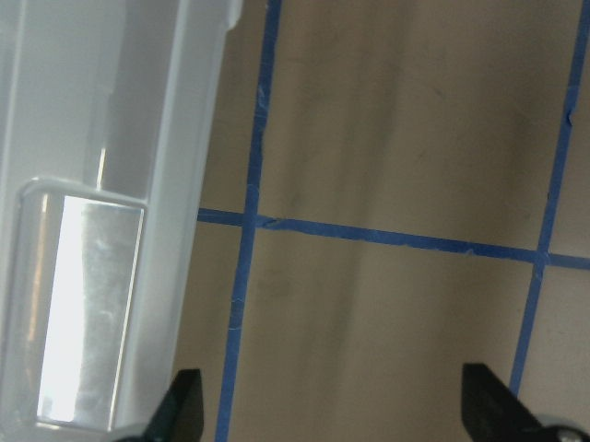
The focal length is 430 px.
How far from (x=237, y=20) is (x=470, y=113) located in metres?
0.186

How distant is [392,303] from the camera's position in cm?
34.0

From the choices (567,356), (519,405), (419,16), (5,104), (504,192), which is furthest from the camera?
(567,356)

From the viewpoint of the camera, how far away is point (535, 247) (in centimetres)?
34.7

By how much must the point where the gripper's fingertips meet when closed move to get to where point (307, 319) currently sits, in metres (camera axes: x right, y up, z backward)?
(-0.004, -0.020, -0.174)

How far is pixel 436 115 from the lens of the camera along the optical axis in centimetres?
32.4

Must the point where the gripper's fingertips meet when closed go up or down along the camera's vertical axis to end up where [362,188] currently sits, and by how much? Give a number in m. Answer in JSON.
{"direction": "up", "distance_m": 0.083}

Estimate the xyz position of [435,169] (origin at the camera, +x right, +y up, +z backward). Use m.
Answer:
(0.107, 0.039, -0.330)

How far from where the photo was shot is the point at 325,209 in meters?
0.324

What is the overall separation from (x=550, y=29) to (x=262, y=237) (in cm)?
27.1

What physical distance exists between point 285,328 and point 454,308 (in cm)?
13.8

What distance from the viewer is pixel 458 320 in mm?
348

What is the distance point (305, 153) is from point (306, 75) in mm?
56

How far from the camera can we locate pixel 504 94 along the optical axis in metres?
0.328

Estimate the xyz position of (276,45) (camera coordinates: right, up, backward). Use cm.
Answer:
(-1.5, 12.5, -30.5)

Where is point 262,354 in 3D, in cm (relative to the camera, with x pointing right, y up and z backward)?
(-2.7, -10.4, -33.4)

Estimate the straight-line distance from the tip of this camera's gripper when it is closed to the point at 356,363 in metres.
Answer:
0.195

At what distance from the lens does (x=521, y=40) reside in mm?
324

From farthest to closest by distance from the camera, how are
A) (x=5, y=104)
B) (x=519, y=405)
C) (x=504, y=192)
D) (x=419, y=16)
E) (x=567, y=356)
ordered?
1. (x=567, y=356)
2. (x=504, y=192)
3. (x=419, y=16)
4. (x=5, y=104)
5. (x=519, y=405)

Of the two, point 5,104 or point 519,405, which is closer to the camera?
point 519,405

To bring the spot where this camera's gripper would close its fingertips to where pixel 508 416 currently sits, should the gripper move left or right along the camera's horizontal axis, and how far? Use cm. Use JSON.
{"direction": "right", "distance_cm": 4.4}

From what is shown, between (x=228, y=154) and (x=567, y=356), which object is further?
(x=567, y=356)

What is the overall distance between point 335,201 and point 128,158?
15.0 centimetres

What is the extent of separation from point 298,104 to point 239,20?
7.0 cm

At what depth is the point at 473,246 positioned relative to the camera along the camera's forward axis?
13.43 inches

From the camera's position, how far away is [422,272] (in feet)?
1.114

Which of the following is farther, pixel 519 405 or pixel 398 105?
pixel 398 105
